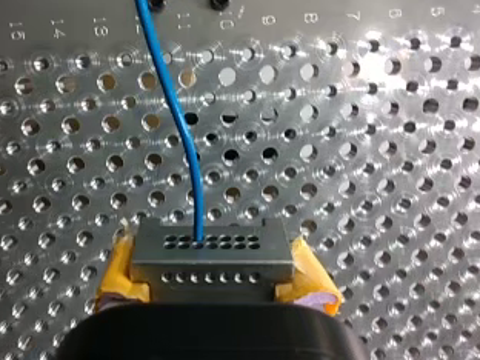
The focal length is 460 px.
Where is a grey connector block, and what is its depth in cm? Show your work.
Location: (228, 268)
Opposite edges: (133, 260), (291, 260)
Apparent size = 291 - 133 = 158 px
Physical size ≈ 4.3 cm
Depth = focal length * physical size / apparent size = 460 * 4.3 / 158 = 12.5 cm
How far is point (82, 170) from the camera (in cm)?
24.0
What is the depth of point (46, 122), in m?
0.233
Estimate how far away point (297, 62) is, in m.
0.227
